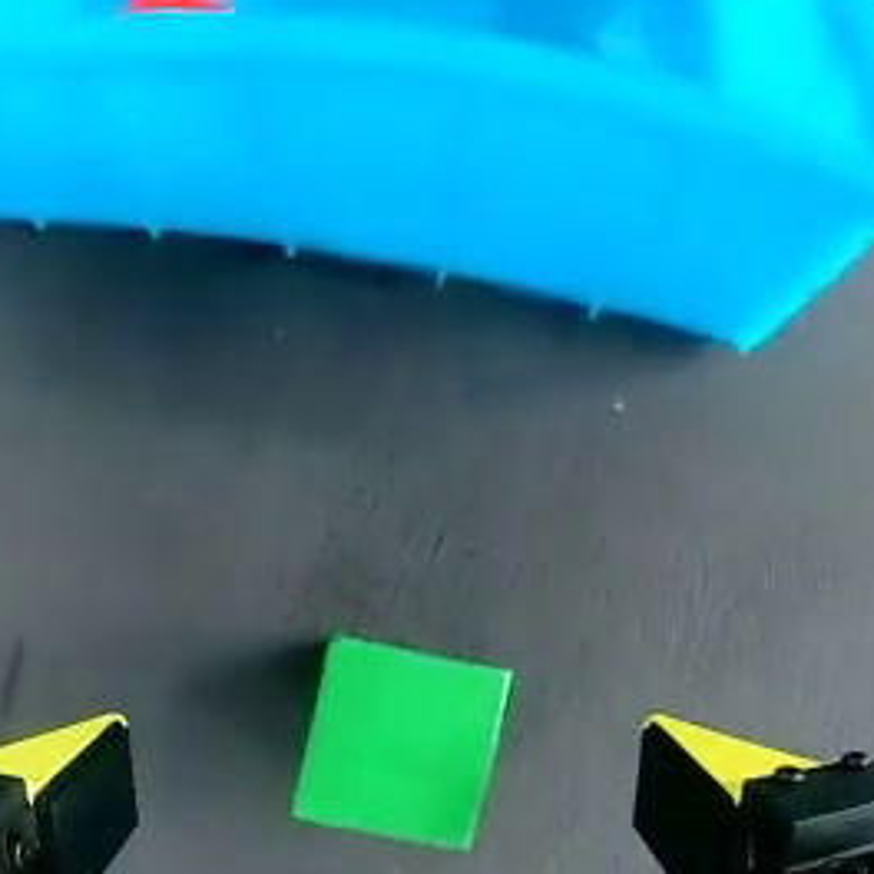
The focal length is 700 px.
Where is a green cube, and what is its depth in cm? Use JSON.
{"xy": [405, 726], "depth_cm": 10.4}
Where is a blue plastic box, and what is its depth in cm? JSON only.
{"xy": [481, 4], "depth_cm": 17.0}
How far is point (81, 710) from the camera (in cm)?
13.1
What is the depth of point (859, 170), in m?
0.081
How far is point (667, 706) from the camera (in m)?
0.132
